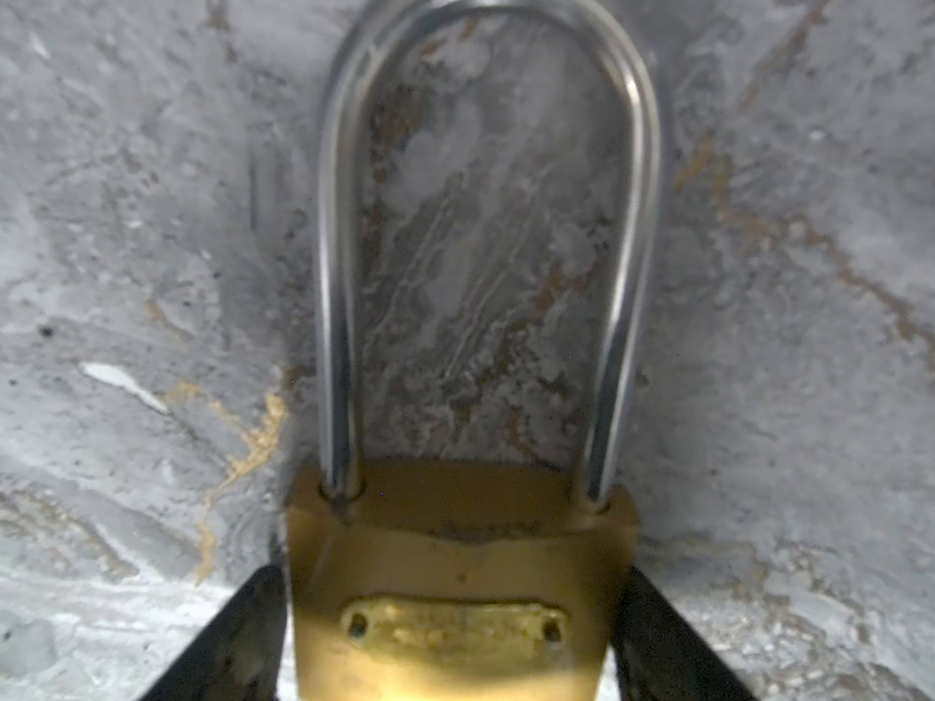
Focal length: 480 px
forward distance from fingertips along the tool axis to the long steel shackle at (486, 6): 0.9 cm
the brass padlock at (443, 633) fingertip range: 1.7 cm
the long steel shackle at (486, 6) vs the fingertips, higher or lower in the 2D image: higher
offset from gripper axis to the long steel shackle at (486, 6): 0.6 cm to the right; 9.4 cm up
